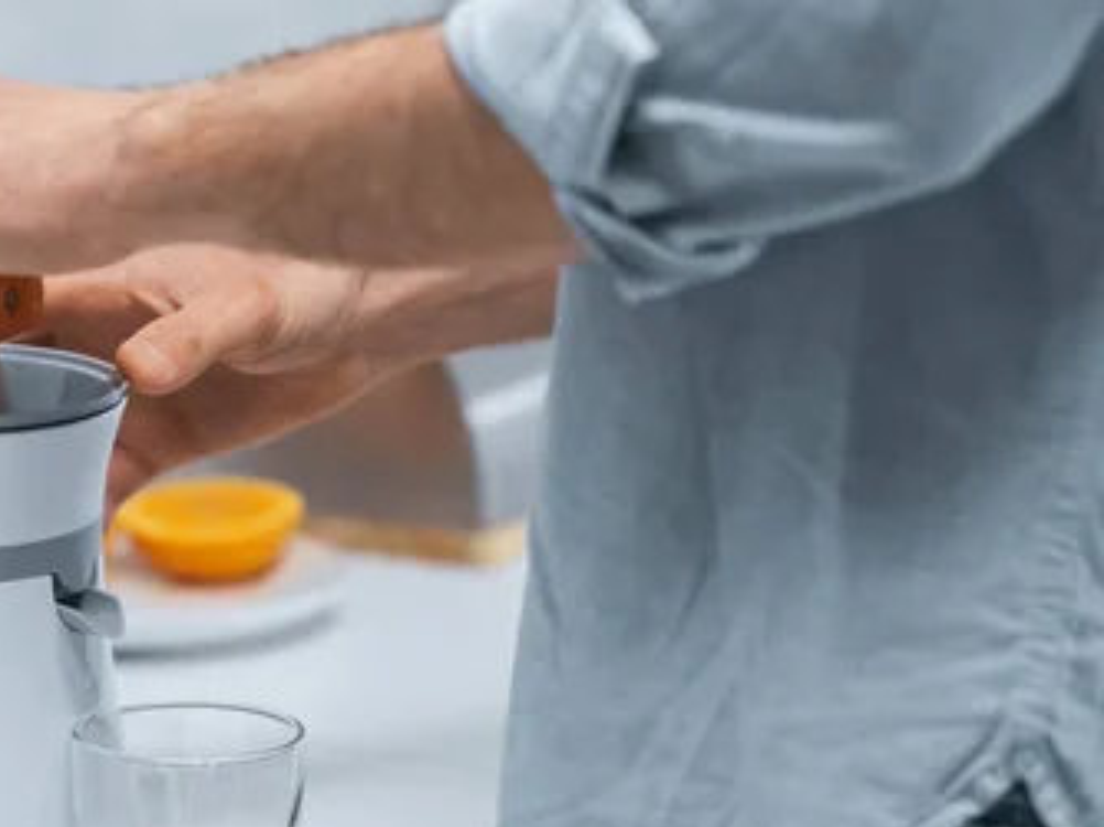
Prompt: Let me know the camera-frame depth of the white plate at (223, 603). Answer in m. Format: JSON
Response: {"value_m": 2.05}

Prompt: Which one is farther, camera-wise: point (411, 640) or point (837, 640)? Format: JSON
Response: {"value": "point (411, 640)"}

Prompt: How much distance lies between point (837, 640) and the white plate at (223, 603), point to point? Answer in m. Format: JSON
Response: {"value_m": 0.62}

